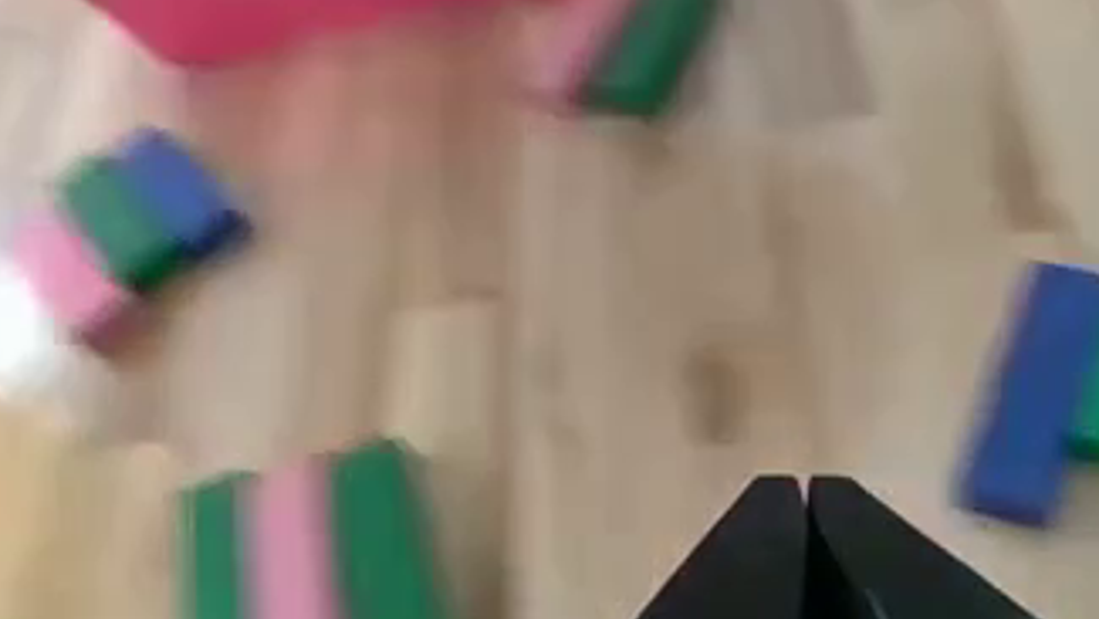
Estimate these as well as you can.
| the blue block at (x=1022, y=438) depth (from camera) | 12 inches |
